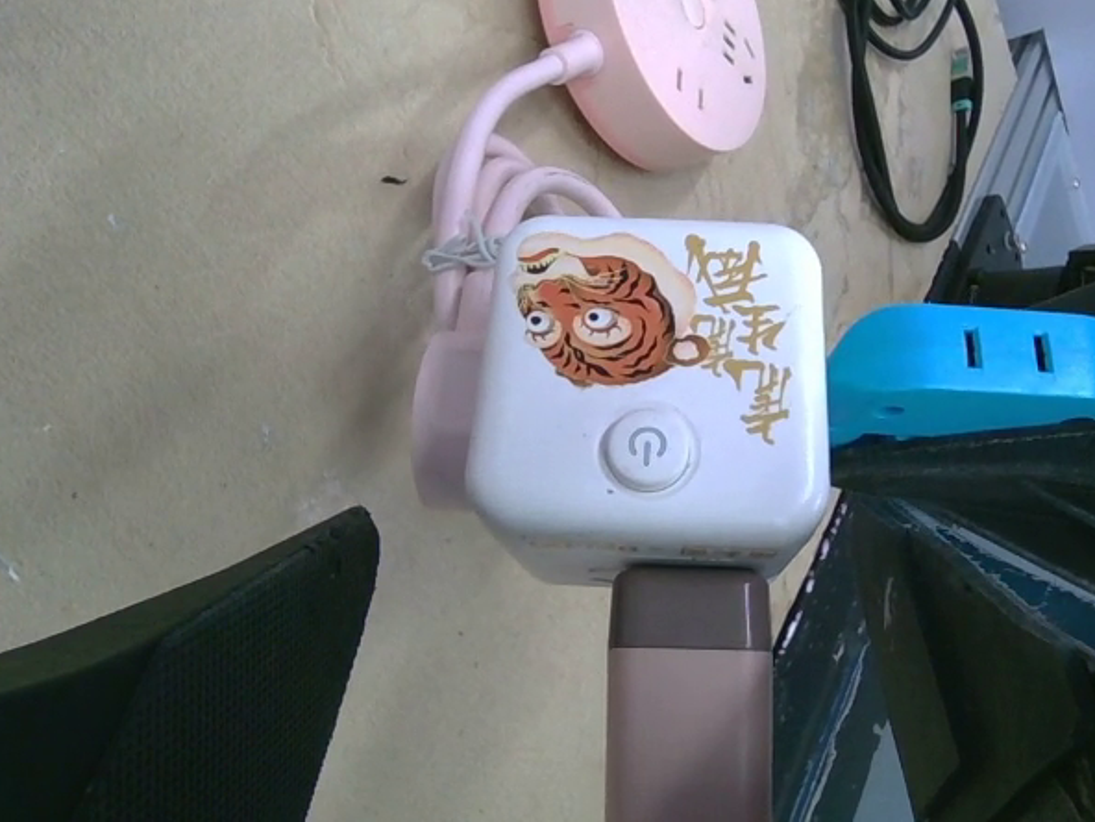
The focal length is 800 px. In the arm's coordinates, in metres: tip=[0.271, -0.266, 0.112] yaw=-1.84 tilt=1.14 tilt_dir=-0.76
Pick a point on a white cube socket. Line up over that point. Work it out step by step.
White cube socket: pixel (648, 460)
Spot straight below the gripper: (626, 514)
Gap right in the image ≈ -0.019 m (measured parallel to the ground, though from here the point appears right of the landing spot)
Gap up in the image ≈ 0.010 m
Image right, in the arm's axes = (cos(yaw), sin(yaw)) = (cos(-1.84), sin(-1.84)) = (-0.266, -0.964)
Image up, in the arm's axes = (-sin(yaw), cos(yaw)) = (0.964, -0.266)
Move = gap right × image right + gap up × image up = -0.019 × (-0.266, -0.964) + 0.010 × (0.964, -0.266) = (0.015, 0.016) m
Goal = tip + move = (0.271, -0.266) + (0.015, 0.016) = (0.286, -0.250) m
Distance to move = √(0.015² + 0.016²) = 0.022 m
Lined up already (within 0.02 m)? 0.022 ≥ 0.02, so no
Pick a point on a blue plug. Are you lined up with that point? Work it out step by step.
Blue plug: pixel (942, 369)
Spot straight below the gripper: (626, 514)
Gap right in the image ≈ 0.026 m
Gap up in the image ≈ 0.026 m
Image right, in the arm's axes = (cos(yaw), sin(yaw)) = (cos(-1.84), sin(-1.84)) = (-0.266, -0.964)
Image up, in the arm's axes = (-sin(yaw), cos(yaw)) = (0.964, -0.266)
Move = gap right × image right + gap up × image up = 0.026 × (-0.266, -0.964) + 0.026 × (0.964, -0.266) = (0.018, -0.032) m
Goal = tip + move = (0.271, -0.266) + (0.018, -0.032) = (0.289, -0.298) m
Distance to move = √(0.018² + (-0.032)²) = 0.037 m
Lined up (within 0.02 m)? 0.037 ≥ 0.02, so no
